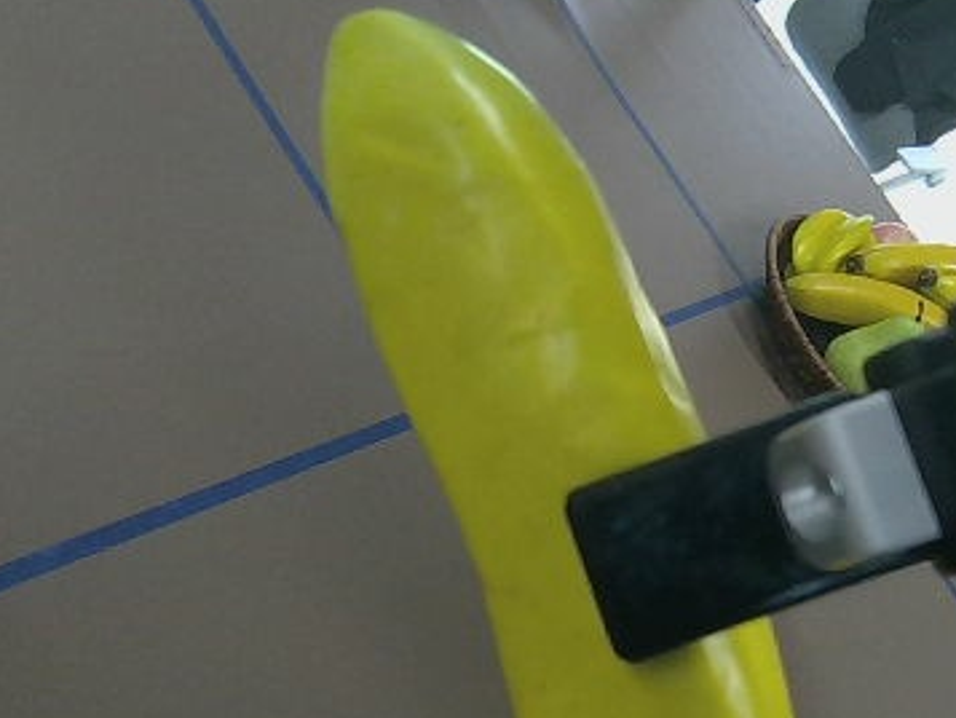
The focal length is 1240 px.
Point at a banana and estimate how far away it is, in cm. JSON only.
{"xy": [836, 298], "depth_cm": 101.9}
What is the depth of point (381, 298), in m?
0.177
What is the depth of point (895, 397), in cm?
14.6
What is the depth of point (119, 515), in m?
0.549
